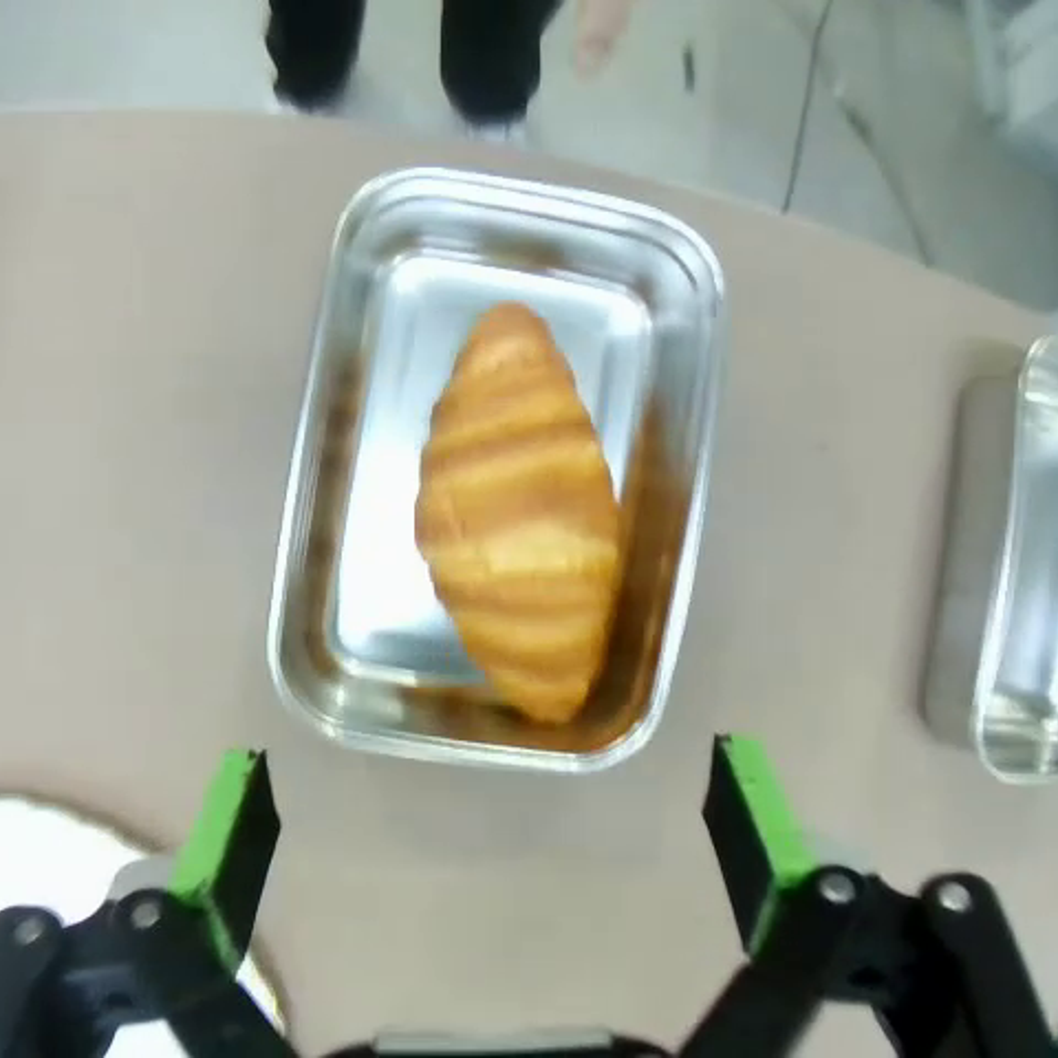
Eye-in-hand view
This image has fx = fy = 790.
Determine the physical width of the container located at (x=433, y=243). (Unit: centimeters) Just the number.
Answer:
12.9
Determine the physical width of the bread located at (x=516, y=505). (Unit: centimeters) Just the number.
Answer:
6.6
Distance of the bread located at (x=516, y=505) from the lens? (Unit: centimeters) Just the number.
Answer:
24.7
